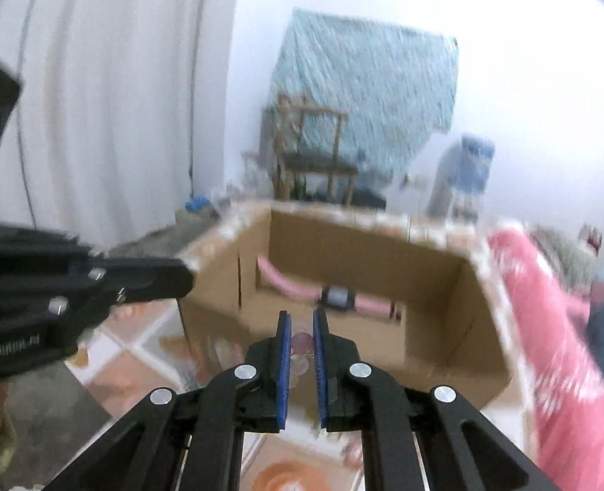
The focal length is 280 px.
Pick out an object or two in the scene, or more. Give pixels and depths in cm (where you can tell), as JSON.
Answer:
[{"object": "pink patterned blanket", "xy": [571, 395]}, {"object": "wooden chair", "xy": [312, 153], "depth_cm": 170.7}]

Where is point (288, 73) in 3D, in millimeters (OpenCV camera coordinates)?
(-102, -1343, 1850)

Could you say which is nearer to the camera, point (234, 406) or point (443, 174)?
point (234, 406)

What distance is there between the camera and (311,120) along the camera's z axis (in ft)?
6.401

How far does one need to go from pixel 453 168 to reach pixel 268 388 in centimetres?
216.7

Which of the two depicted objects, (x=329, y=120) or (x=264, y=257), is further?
(x=329, y=120)

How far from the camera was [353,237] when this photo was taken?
1.345 ft

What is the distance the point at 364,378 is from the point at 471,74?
2270mm

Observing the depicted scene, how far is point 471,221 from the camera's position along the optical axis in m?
1.752

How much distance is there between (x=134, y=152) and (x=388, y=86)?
5.685 ft

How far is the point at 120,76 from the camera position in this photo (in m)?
0.950

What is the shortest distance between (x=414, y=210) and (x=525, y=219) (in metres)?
1.030

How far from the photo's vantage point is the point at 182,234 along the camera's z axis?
145.6 centimetres

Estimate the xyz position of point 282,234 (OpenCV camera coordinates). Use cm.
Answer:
(-3.1, -1.7, 44.0)

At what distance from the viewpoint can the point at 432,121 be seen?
1723 millimetres

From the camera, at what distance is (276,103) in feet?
6.440

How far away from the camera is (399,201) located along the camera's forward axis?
2.050 metres

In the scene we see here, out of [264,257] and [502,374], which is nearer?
[502,374]
